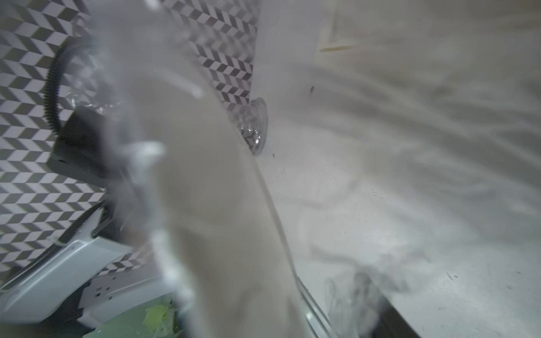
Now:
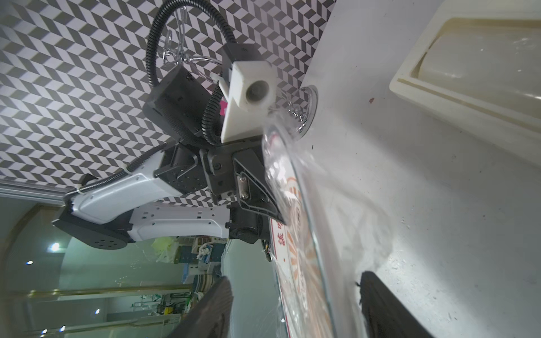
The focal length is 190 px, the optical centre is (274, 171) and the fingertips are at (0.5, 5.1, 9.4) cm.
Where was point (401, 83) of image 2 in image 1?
[325, 51]
